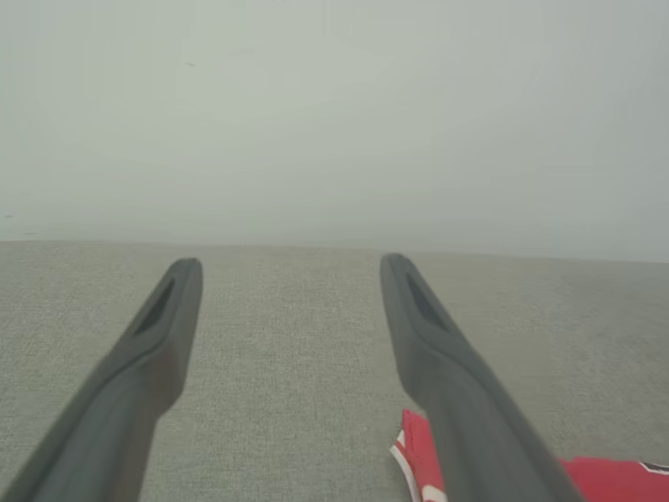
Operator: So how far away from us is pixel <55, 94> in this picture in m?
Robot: As far as I can tell, pixel <55, 94> is 0.557 m from the camera.
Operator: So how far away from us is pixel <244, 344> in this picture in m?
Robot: As far as I can tell, pixel <244, 344> is 0.348 m from the camera.
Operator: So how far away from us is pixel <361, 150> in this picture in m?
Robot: As far as I can tell, pixel <361, 150> is 0.639 m from the camera.
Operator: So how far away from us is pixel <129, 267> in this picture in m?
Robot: As far as I can tell, pixel <129, 267> is 0.438 m from the camera.
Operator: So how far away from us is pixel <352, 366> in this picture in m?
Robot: As far as I can tell, pixel <352, 366> is 0.340 m from the camera.
